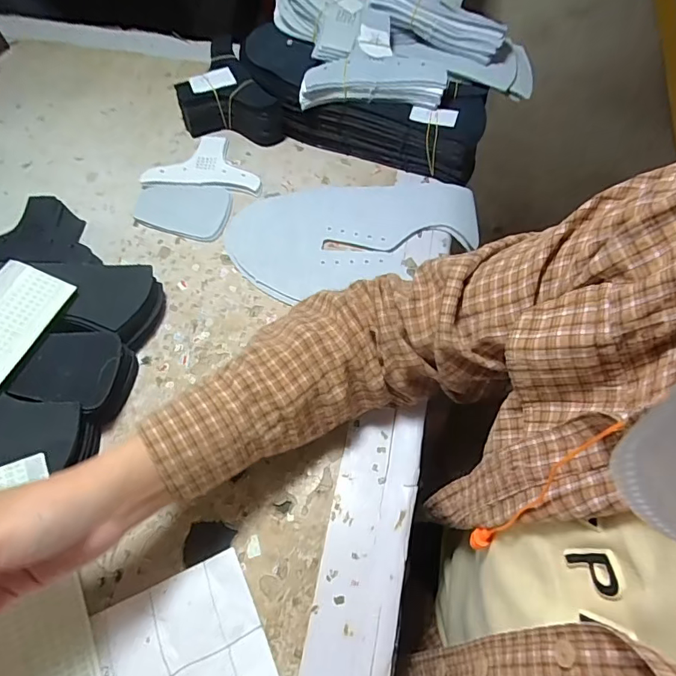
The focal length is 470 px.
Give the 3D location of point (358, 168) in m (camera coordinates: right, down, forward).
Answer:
(0.023, -0.189, 0.526)

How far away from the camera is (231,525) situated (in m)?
0.355

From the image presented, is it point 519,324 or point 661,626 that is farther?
point 519,324

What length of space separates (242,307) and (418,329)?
0.191 m

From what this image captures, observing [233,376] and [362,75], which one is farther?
[362,75]

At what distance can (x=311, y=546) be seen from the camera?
1.135 ft

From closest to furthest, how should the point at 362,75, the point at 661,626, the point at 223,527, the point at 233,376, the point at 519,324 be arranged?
the point at 661,626 → the point at 519,324 → the point at 233,376 → the point at 223,527 → the point at 362,75

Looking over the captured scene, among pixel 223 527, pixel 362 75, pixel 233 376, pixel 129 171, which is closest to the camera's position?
pixel 233 376

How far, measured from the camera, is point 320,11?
51.7 cm

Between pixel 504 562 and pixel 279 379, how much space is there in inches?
6.79

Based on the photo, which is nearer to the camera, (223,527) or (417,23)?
(223,527)

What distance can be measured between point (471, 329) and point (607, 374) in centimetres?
8.5

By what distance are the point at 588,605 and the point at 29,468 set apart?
1.146 ft

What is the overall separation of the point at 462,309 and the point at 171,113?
17.93 inches

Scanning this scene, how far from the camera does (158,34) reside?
0.638 metres

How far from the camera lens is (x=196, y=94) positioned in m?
0.512

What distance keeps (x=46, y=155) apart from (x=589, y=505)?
2.030 feet

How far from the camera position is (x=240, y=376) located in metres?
0.309

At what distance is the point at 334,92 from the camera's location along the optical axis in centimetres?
48.1

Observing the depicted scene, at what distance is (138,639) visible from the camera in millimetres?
317

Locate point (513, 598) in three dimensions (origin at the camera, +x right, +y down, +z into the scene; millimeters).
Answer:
(94, 140, 253)

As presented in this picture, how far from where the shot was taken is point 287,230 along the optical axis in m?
0.479

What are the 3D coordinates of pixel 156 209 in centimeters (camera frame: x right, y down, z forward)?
(-19.0, -13.4, 49.4)
